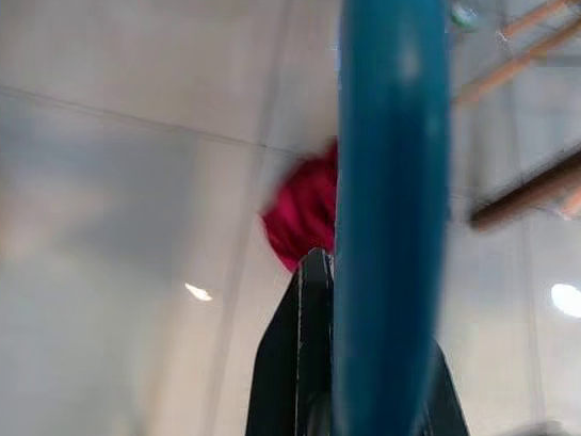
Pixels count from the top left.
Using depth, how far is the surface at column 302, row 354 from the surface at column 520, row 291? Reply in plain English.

The surface at column 302, row 354 and the surface at column 520, row 291 sit about 917 millimeters from each other.

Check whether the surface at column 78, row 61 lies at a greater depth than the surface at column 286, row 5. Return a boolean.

False

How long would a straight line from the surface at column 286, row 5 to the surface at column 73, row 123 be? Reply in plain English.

The distance separating the surface at column 286, row 5 and the surface at column 73, row 123 is roughly 527 millimeters.

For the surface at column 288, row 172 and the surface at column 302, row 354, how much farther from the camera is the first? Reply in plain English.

Relative to the camera, the surface at column 288, row 172 is deeper than the surface at column 302, row 354 by 775 millimeters.

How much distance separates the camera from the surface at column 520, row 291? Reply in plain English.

The image puts the surface at column 520, row 291 at a depth of 855 millimeters.

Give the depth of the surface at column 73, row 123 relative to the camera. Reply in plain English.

The z-distance from the camera to the surface at column 73, row 123 is 822 millimeters.

